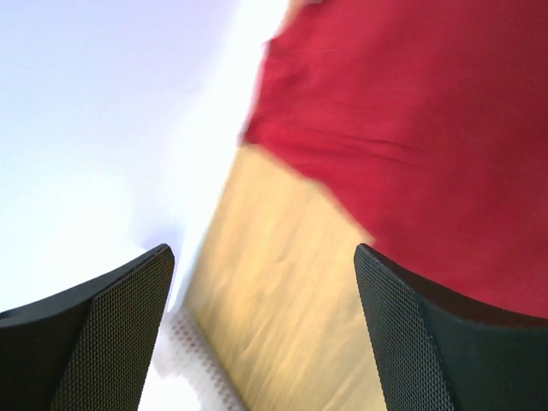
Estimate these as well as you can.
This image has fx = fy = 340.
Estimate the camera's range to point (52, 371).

7.0 centimeters or so.

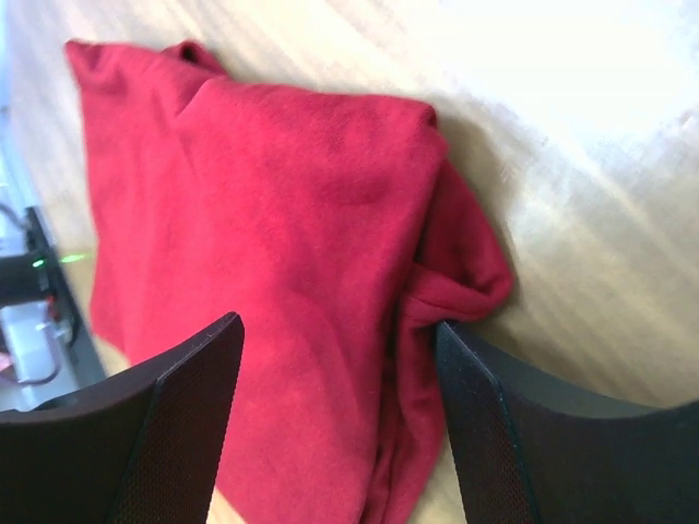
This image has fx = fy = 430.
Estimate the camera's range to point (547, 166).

11.7 centimeters or so.

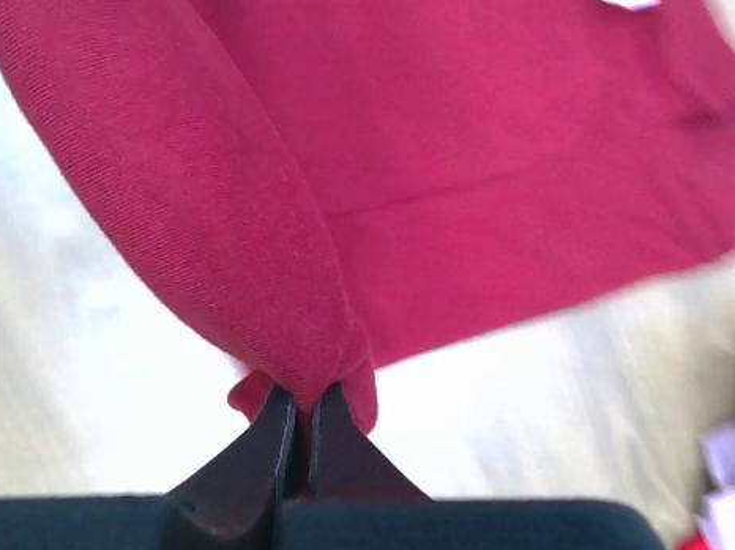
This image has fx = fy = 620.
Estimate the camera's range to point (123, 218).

13.0 centimeters or so.

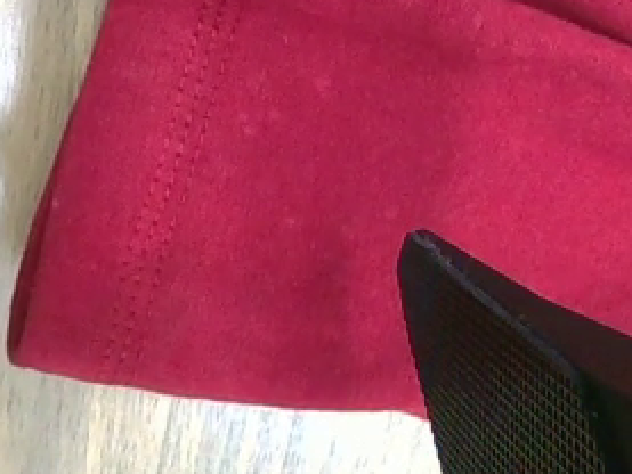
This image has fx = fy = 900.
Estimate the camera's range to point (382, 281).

19.3 centimeters or so.

